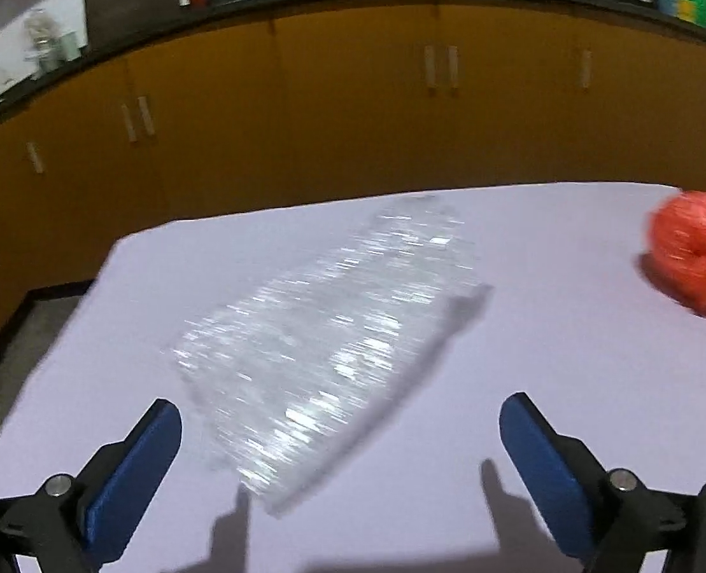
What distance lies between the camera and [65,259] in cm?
106.6

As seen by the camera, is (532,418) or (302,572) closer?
(532,418)

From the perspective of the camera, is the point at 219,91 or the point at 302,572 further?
the point at 219,91

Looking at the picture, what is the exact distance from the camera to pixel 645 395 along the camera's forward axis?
0.158 meters

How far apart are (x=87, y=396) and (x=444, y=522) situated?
210 mm

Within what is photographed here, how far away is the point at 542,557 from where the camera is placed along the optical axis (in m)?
0.113

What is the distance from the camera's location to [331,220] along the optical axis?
0.325 m

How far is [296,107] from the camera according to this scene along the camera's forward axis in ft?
2.826

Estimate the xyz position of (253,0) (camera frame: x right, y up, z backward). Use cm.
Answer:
(-21.6, 63.7, -68.1)

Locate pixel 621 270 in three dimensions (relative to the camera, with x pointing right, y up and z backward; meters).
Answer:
(0.194, 0.012, -0.234)

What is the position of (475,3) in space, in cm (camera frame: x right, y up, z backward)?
(29.0, 66.0, -70.7)

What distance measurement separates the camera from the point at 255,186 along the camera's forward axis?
38.66 inches

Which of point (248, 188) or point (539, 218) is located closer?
point (539, 218)

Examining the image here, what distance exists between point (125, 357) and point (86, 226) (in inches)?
41.65

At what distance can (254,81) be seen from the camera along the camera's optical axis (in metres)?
0.814

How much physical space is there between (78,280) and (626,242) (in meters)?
1.456

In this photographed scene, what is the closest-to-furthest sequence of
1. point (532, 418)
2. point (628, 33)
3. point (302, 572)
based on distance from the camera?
point (532, 418) → point (302, 572) → point (628, 33)

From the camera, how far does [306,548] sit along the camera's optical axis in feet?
0.425

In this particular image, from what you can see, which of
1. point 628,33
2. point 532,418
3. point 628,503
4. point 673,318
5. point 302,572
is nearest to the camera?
point 628,503

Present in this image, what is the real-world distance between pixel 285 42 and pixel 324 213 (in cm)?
66.1

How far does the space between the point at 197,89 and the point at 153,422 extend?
3.084 feet

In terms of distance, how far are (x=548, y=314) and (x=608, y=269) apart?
0.246ft

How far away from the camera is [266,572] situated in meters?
0.121
